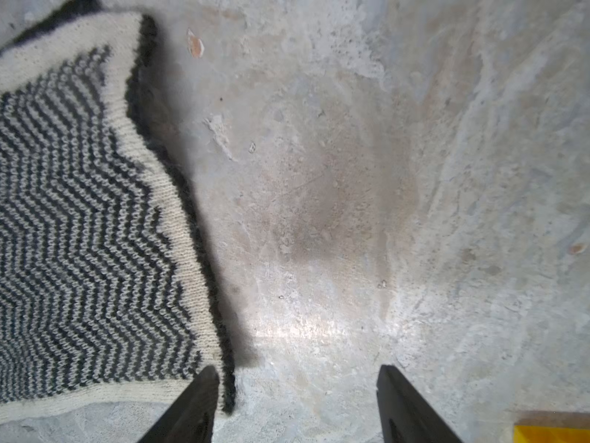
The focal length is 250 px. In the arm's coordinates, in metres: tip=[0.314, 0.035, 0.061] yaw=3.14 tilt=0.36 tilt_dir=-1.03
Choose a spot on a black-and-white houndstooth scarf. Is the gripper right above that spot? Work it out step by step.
Black-and-white houndstooth scarf: pixel (88, 316)
Where the gripper would land: (317, 312)
Error right in the picture ≈ -0.160 m
Error up in the picture ≈ -0.017 m
Picture right, in the arm's axes = (cos(yaw), sin(yaw)) = (cos(3.14), sin(3.14)) = (-1.000, 0.002)
Picture up, in the arm's axes = (-sin(yaw), cos(yaw)) = (-0.002, -1.000)
Move = error right · picture right + error up · picture up = -0.160 · (-1.000, 0.002) + (-0.017) · (-0.002, -1.000) = (0.160, 0.017) m
New position = tip + move = (0.314, 0.035) + (0.160, 0.017) = (0.474, 0.052) m
Distance to move = √(0.160² + 0.017²) = 0.161 m
Lined up (within 0.02 m)? 0.161 ≥ 0.02, so no
